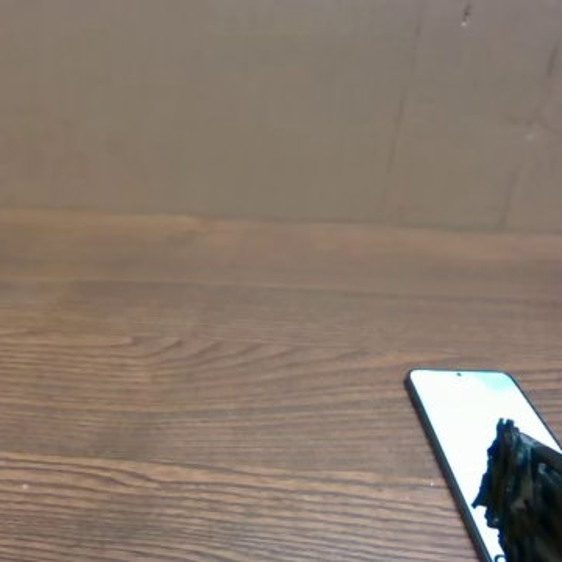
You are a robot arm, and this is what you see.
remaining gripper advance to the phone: 20.1 centimeters
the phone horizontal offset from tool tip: right 17.0 centimeters
